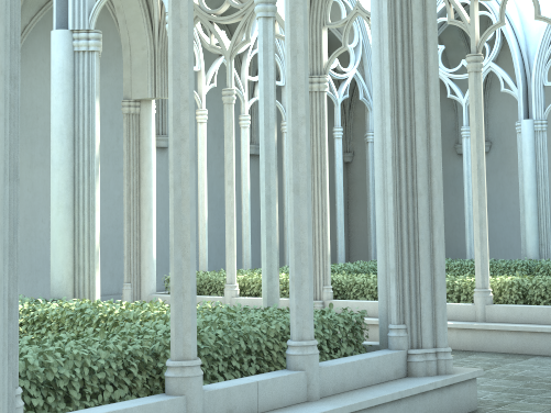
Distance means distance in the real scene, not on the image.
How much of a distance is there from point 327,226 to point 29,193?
8.41m

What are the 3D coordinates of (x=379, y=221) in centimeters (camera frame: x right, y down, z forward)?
(95, 13, 888)

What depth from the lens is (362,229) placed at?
29812 mm

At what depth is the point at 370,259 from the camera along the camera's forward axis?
78.4 ft

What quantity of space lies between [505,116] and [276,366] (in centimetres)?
2048

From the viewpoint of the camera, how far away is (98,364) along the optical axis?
251 inches

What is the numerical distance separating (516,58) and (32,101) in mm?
10837

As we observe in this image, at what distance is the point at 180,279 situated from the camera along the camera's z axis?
645cm

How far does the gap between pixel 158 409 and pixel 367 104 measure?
1810 centimetres

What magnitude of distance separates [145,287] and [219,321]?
10048 millimetres

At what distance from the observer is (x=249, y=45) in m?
20.2

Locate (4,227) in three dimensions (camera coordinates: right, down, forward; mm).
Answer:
(-1416, 109, 5184)

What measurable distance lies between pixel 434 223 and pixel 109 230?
15.0 meters

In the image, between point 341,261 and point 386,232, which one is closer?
point 386,232

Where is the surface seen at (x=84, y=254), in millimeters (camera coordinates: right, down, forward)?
(-2222, 550, 11493)

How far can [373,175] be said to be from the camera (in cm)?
2368

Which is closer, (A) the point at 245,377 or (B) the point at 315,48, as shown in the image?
(A) the point at 245,377

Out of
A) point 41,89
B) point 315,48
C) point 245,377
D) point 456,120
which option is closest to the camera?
point 245,377

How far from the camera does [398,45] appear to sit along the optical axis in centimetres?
861

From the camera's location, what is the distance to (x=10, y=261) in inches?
210

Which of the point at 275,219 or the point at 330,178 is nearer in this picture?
the point at 275,219

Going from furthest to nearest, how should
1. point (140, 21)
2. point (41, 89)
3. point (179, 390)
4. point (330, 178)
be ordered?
point (330, 178)
point (41, 89)
point (140, 21)
point (179, 390)

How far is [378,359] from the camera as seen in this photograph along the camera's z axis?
26.8 feet
